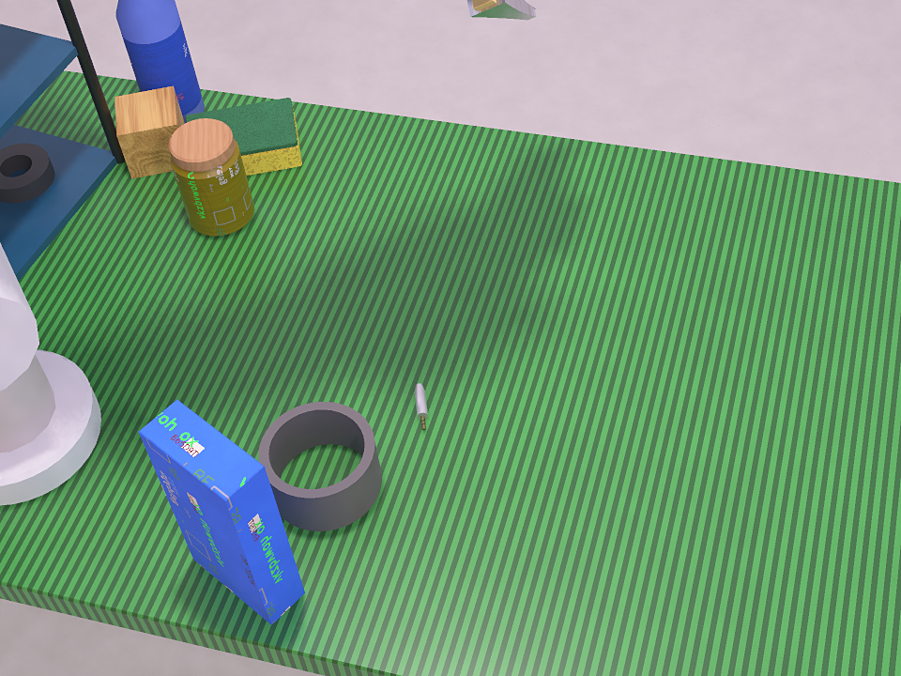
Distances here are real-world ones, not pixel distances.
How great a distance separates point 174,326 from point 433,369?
9.58 inches

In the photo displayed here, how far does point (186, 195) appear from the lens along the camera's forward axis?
1.268 meters

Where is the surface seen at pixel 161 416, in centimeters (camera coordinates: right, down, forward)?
(-20.0, 5.4, 95.4)

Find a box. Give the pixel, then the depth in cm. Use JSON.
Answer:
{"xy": [224, 510], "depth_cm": 92.1}

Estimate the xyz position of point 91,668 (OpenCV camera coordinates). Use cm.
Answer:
(-49.0, 45.0, 187.5)

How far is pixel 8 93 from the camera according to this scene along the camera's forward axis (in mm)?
1235

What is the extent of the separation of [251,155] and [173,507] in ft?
1.444

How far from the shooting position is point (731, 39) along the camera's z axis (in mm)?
2614

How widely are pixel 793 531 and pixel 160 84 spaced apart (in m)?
0.748

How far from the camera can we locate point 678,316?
119.9 centimetres

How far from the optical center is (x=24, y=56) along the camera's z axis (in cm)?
126.8

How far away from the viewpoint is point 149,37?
1320 mm

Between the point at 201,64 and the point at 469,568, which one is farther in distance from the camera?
the point at 201,64

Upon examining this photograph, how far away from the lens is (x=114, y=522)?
3.636 feet

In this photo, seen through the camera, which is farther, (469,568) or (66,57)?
(66,57)

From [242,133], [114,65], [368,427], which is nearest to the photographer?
[368,427]

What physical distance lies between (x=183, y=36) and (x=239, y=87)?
1.305 m

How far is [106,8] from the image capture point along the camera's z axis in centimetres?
283.3
